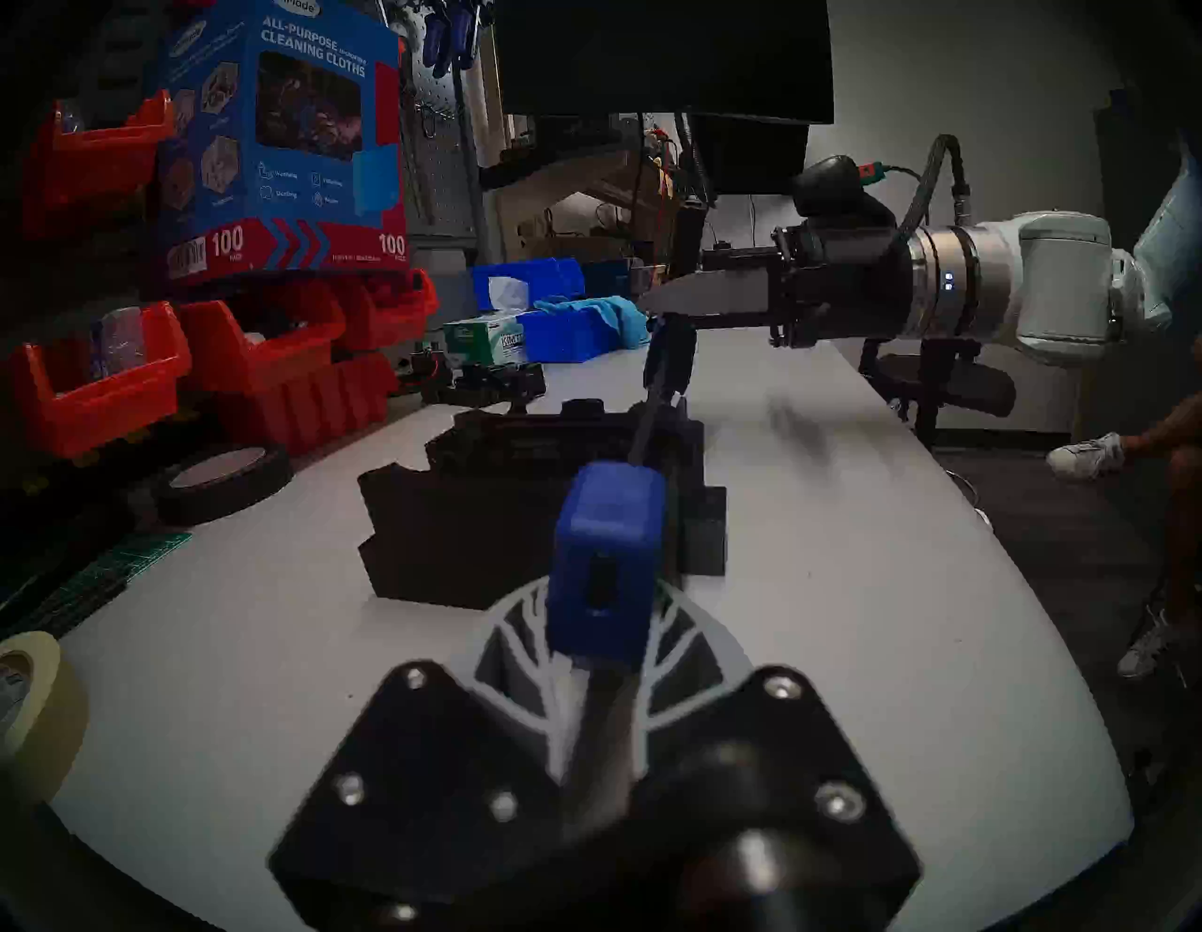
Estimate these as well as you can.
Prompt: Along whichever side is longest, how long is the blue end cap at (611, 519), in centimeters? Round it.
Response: 5 centimeters

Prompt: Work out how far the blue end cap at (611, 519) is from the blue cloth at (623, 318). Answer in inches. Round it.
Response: 26 inches

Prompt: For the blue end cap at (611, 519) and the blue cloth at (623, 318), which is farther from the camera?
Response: the blue cloth

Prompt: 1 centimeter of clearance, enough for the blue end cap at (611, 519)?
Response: no

